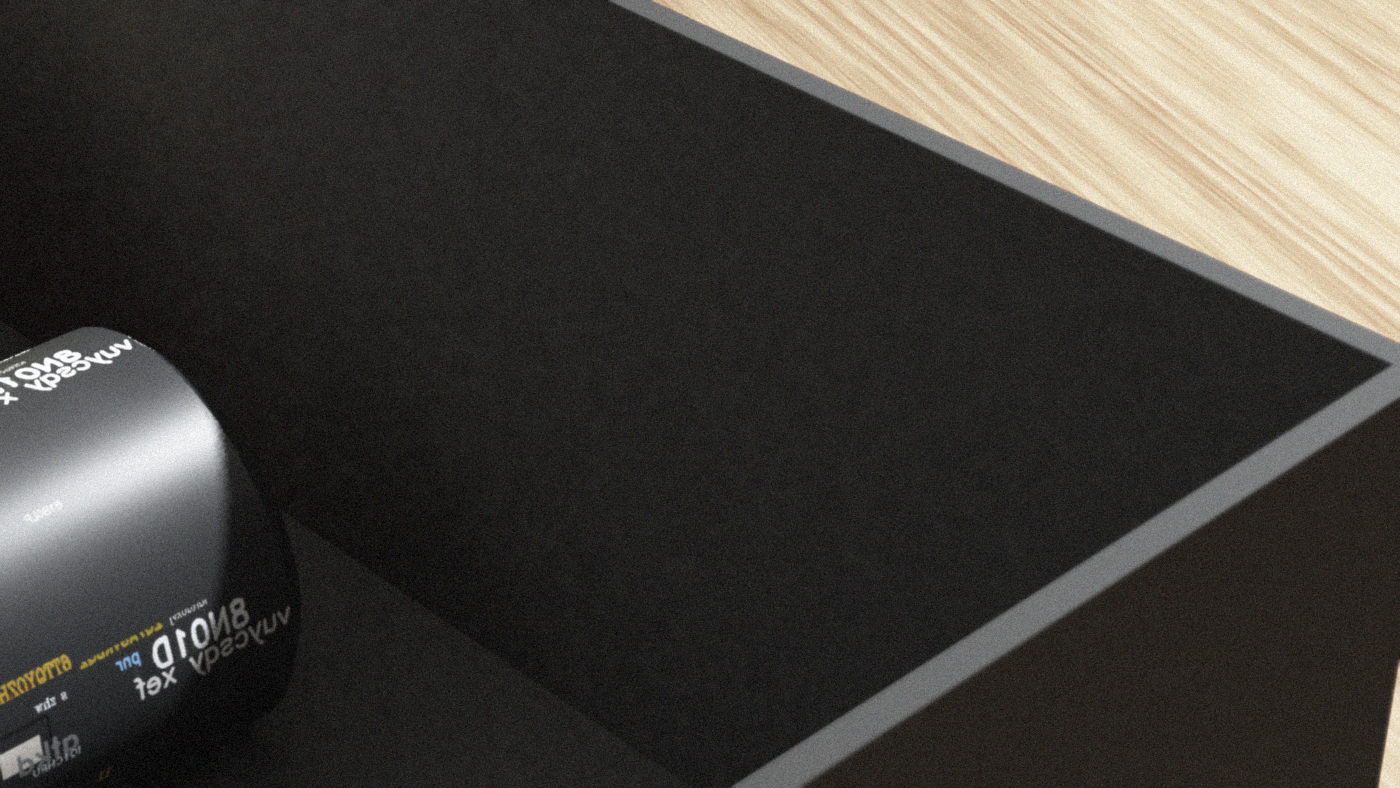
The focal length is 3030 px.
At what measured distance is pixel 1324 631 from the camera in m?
0.440

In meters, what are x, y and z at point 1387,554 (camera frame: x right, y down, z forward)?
(0.101, 0.024, 0.445)

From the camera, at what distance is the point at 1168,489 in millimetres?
478

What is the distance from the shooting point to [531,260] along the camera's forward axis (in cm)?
58.1

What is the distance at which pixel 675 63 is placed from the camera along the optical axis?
52.6cm

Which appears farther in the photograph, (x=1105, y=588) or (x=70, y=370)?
(x=70, y=370)

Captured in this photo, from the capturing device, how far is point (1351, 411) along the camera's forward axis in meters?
0.424

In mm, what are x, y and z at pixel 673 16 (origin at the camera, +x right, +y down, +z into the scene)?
(-5, -66, 528)

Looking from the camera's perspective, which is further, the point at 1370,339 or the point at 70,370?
the point at 70,370

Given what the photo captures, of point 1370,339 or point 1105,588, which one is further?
point 1370,339

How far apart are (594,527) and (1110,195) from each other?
0.271m

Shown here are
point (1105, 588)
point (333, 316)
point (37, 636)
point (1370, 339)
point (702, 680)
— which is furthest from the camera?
point (333, 316)

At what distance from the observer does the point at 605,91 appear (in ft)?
1.784

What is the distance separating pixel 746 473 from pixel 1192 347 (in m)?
0.118

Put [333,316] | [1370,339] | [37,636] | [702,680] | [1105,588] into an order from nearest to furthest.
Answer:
[1105,588]
[1370,339]
[37,636]
[702,680]
[333,316]

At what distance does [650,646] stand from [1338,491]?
20.6 cm

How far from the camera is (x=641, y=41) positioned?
1.741 ft

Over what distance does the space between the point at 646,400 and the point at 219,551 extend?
0.279ft

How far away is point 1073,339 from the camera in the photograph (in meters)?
0.480

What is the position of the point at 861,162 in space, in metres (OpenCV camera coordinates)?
(0.027, -0.038, 0.501)

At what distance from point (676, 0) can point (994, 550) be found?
0.438 metres

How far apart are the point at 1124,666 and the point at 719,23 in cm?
53.2

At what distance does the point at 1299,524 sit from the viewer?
421mm
